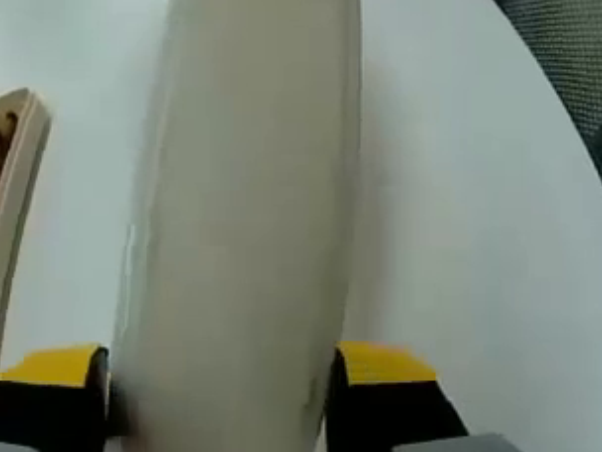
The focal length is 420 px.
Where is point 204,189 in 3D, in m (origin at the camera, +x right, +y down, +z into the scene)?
(-0.021, -0.008, 0.088)

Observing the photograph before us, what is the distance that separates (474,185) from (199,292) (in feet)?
0.465

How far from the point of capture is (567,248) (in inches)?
6.31

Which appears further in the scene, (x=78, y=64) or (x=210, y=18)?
(x=78, y=64)

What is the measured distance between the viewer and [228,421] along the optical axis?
0.089m

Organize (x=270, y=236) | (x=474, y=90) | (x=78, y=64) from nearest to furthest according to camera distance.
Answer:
(x=270, y=236)
(x=474, y=90)
(x=78, y=64)

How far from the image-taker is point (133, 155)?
0.223 meters

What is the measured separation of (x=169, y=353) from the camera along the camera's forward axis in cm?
8.6

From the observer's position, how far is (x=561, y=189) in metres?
0.171

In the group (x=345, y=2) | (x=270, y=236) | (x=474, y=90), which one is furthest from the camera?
(x=474, y=90)

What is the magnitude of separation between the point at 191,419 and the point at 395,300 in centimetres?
10.4

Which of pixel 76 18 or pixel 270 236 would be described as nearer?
pixel 270 236

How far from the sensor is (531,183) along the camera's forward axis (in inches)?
6.91

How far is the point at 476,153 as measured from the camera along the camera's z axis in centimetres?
18.7

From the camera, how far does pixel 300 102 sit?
9.8 centimetres

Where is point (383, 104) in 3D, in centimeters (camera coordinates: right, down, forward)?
(4.4, -6.1, 20.8)

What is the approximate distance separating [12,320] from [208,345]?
6.90 inches

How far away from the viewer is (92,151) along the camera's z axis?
0.760 feet

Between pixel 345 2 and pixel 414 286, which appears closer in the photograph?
pixel 345 2

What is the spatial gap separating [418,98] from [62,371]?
196 millimetres

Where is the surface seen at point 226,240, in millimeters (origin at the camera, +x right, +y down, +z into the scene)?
(-16, 3, 89)

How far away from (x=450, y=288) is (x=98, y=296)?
0.164m

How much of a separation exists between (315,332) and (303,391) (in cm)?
1.5
